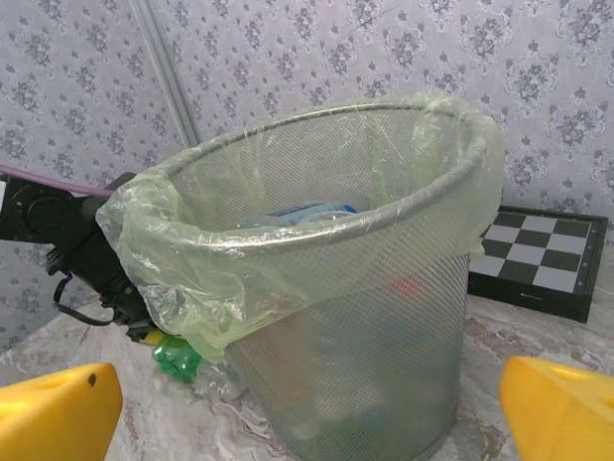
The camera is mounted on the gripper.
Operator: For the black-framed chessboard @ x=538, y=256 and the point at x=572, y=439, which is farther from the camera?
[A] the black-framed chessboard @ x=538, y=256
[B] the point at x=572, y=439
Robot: A
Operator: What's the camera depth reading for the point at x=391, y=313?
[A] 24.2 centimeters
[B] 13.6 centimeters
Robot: A
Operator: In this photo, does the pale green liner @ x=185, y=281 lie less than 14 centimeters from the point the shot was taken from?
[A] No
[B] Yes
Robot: A
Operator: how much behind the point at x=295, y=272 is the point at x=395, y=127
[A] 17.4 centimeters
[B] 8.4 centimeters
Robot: A
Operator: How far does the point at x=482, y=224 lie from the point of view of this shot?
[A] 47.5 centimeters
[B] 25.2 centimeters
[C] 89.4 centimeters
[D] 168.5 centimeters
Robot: B
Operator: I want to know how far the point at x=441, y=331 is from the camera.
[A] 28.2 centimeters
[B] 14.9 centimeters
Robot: A
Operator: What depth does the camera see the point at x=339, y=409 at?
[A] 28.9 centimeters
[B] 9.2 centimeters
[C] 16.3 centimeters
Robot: A
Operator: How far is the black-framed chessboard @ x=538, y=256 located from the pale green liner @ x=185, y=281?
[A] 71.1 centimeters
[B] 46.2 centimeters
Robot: B
